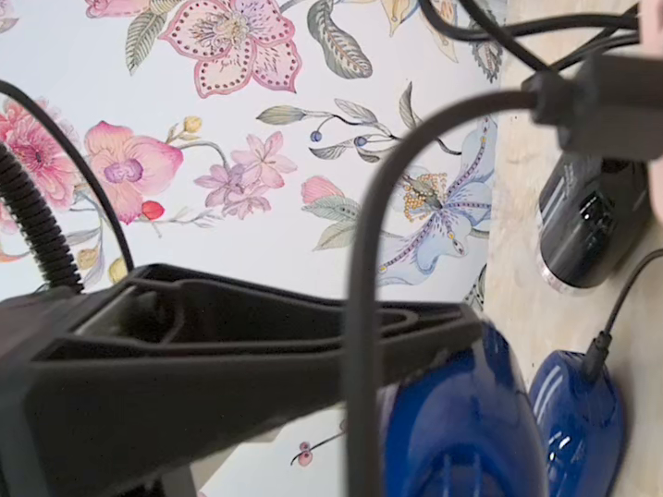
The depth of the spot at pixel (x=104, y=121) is seven hundred eight millimetres.
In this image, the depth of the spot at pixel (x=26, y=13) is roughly seven hundred thirty-nine millimetres.
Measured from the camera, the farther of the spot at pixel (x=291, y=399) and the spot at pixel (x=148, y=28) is the spot at pixel (x=148, y=28).
